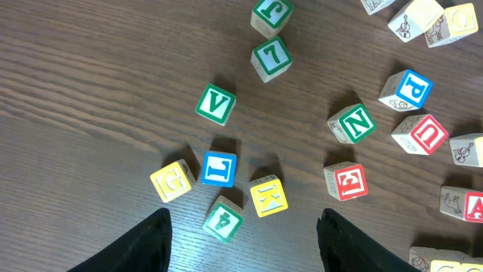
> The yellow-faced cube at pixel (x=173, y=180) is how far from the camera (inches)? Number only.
9.1
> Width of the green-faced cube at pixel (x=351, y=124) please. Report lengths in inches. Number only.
1.5
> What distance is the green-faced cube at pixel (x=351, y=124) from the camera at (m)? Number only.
0.237
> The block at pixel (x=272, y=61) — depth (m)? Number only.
0.236
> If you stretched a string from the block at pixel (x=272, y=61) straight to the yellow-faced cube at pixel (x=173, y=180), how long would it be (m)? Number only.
0.147
